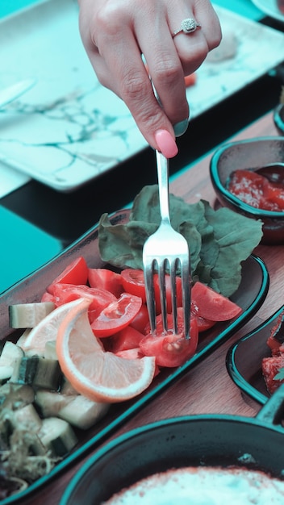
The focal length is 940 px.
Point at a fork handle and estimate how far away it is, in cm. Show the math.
Location: (163, 185)
Edge pixels: (160, 152), (165, 222)
Span in pixels = √((165 − 160)² + (222 − 152)²) = 70 px
Physical span ≈ 4.2 cm
Distance from the camera = focal length × physical span / span in pixels = 940 × 4.2 / 70 = 56.4 cm
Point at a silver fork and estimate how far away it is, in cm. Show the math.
Location: (167, 259)
Edge pixels: (157, 151), (175, 333)
Span in pixels = √((175 − 157)² + (333 − 151)²) = 183 px
Physical span ≈ 10.7 cm
Distance from the camera = focal length × physical span / span in pixels = 940 × 10.7 / 183 = 55.0 cm
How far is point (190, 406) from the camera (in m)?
0.53
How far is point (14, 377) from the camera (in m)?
0.50
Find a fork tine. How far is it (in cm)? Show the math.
Location: (186, 295)
Edge pixels: (185, 261), (187, 338)
Span in pixels = √((187 − 185)² + (338 − 261)²) = 77 px
Physical span ≈ 4.3 cm
Distance from the camera = focal length × physical span / span in pixels = 940 × 4.3 / 77 = 52.5 cm
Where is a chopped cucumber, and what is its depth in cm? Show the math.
Location: (71, 408)
Edge pixels: (35, 399), (102, 415)
Span in pixels = √((102 − 35)² + (415 − 399)²) = 69 px
Physical span ≈ 3.7 cm
Distance from the camera = focal length × physical span / span in pixels = 940 × 3.7 / 69 = 50.4 cm
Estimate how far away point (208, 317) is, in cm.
55.1
